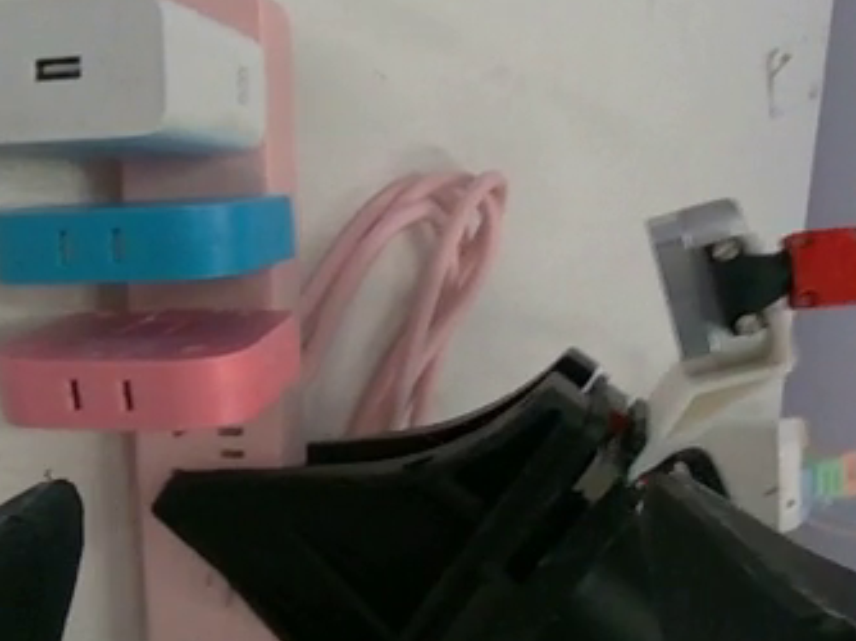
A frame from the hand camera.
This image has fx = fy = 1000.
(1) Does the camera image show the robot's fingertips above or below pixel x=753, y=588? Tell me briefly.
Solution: The robot's fingertips appear above pixel x=753, y=588 in the camera image.
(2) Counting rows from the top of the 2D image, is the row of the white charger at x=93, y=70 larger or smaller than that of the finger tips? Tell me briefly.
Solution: The row number is smaller for the white charger at x=93, y=70.
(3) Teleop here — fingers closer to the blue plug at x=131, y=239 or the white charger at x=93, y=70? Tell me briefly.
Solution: closer: the blue plug
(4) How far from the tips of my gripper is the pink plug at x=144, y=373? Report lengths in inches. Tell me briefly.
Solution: About 3.6 in from the pink plug at x=144, y=373.
